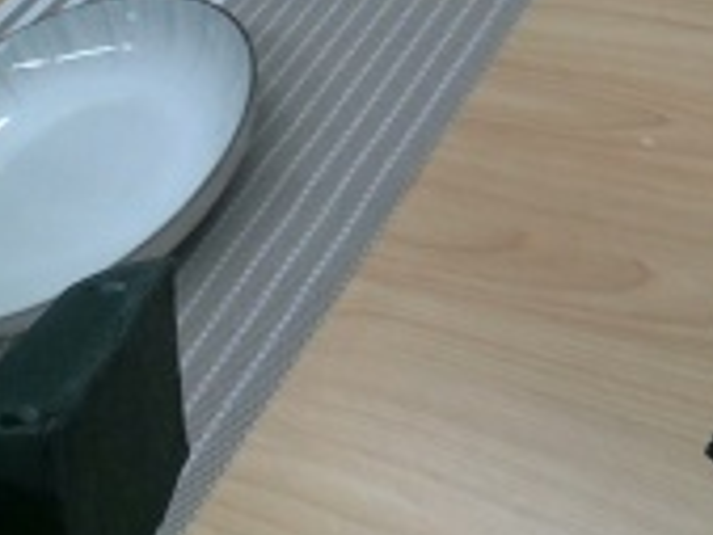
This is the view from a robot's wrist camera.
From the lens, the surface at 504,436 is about 25.5 cm away.
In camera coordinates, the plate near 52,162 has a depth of 40.6 cm.
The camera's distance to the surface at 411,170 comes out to 33.2 cm.
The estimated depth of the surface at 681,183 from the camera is 28.9 cm.
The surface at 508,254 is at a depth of 29.4 cm.
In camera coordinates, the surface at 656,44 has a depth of 33.1 cm.
